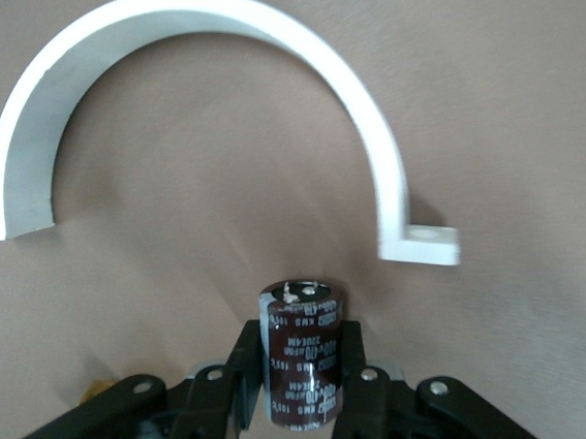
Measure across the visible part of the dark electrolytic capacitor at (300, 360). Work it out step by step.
True size: about 5.2 cm
Edges: (300, 280), (300, 430)
Apparent size = 430 - 280 = 150 px
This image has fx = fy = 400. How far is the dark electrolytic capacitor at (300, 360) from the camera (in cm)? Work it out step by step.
Distance from the camera = focal length * true size / apparent size = 400 * 5.2 / 150 = 13.9 cm
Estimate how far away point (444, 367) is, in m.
0.164
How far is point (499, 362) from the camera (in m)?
0.160
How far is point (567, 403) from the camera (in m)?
0.158
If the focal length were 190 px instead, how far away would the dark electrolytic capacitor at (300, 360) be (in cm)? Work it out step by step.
Distance from the camera = focal length * true size / apparent size = 190 * 5.2 / 150 = 6.6 cm
